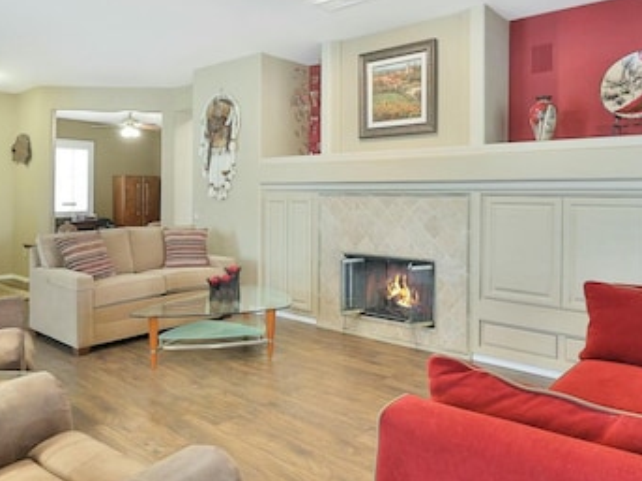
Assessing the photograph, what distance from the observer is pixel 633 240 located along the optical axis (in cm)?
322

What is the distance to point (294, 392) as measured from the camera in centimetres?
324

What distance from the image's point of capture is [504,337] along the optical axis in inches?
148

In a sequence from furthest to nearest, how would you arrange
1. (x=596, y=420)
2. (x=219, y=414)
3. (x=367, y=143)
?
(x=367, y=143), (x=219, y=414), (x=596, y=420)

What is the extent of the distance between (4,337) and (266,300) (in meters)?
1.74

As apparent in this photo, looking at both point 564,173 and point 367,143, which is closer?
point 564,173

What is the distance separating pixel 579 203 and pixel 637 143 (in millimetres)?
496

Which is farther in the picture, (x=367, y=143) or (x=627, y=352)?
(x=367, y=143)

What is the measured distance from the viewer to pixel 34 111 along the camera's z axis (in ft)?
21.9

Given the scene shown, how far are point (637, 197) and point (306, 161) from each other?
2.66m

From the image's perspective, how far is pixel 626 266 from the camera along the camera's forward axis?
10.7 ft

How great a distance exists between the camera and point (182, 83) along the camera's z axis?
6392 mm

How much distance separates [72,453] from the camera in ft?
5.04

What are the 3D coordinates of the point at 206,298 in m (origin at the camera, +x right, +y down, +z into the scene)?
(-0.87, 0.42, 3.95)

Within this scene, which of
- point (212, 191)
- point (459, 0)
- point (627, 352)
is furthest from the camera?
point (212, 191)

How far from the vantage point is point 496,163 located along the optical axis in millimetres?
3657

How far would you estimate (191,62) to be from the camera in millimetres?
5422

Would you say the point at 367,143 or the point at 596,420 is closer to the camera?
the point at 596,420

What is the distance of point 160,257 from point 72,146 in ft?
17.4

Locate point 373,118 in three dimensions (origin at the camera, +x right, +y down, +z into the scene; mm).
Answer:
(463, -1102, 4533)

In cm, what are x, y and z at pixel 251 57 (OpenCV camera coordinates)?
(-71, -188, 510)

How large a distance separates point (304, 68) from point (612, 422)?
4.98 m

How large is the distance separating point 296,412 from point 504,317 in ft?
5.55
